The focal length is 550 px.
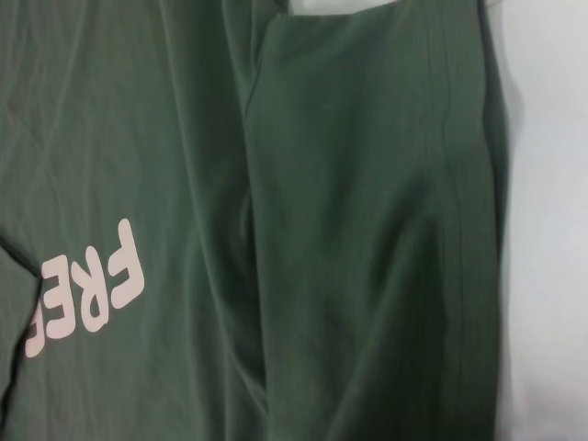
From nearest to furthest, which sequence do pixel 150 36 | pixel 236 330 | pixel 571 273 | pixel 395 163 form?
pixel 571 273 → pixel 395 163 → pixel 236 330 → pixel 150 36

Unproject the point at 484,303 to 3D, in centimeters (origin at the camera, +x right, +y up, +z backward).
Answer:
(6.1, -2.7, -18.5)

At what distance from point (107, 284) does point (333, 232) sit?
0.175m

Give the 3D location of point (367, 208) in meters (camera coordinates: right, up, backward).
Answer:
(0.025, 0.006, -0.210)

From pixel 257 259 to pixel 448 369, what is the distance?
0.090m

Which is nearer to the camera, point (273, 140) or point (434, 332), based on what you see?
point (434, 332)

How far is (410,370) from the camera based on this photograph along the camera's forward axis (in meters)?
0.195

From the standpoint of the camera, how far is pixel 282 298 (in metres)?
0.229

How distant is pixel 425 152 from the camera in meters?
0.195

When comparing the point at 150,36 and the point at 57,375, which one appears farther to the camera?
the point at 57,375

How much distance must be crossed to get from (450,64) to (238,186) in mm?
104

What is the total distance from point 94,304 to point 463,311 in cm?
23.9

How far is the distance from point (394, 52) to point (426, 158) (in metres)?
0.042

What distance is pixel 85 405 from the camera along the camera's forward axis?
13.54 inches

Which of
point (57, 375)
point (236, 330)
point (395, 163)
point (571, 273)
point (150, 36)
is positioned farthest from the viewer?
point (57, 375)

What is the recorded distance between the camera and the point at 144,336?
1.008 feet

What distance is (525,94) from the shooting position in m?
0.180

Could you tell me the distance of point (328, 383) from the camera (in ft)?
0.690

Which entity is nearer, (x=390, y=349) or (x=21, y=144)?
(x=390, y=349)

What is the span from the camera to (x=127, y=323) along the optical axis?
31.9cm

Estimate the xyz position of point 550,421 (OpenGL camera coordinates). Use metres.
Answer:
(0.077, -0.061, -0.173)

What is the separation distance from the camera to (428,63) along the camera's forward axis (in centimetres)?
19.6

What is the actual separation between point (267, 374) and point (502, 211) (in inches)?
4.36
